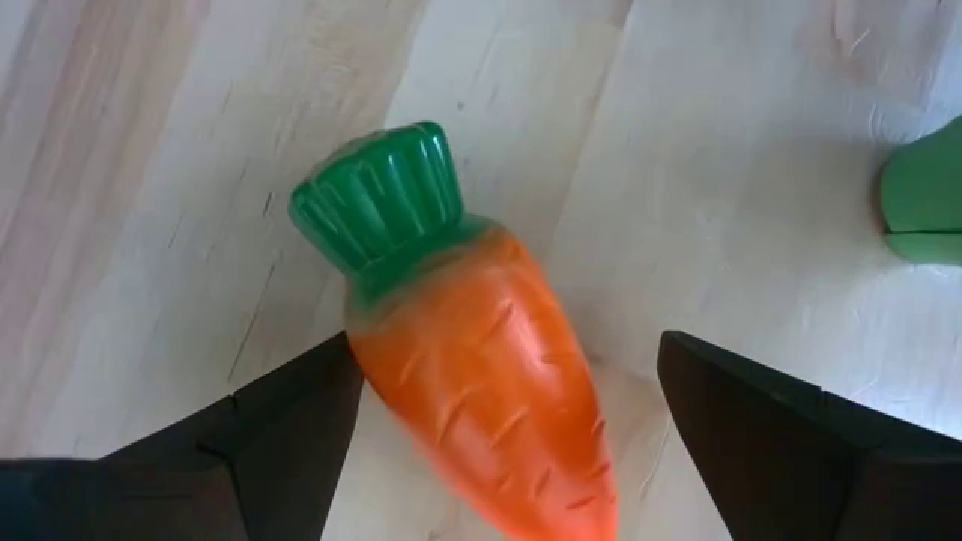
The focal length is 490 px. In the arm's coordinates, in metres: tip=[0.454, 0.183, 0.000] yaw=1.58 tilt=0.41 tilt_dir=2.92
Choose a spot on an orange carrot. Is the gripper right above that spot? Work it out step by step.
Orange carrot: at (481, 392)
Where the gripper would land: (525, 350)
Error right in the image ≈ -0.013 m
Error up in the image ≈ -0.002 m
Image right, in the arm's axes = (cos(yaw), sin(yaw)) = (cos(1.58), sin(1.58)) = (-0.009, 1.000)
Image up, in the arm's axes = (-sin(yaw), cos(yaw)) = (-1.000, -0.009)
Move = error right * image right + error up * image up = -0.013 * (-0.009, 1.000) + (-0.002) * (-1.000, -0.009) = (0.002, -0.013) m
Goal = tip + move = (0.454, 0.183) + (0.002, -0.013) = (0.456, 0.170) m
Distance to move = sqrt(0.002^2 + (-0.013)^2) = 0.013 m
Lined up (within 0.02 m)? 0.013 < 0.02, so yes
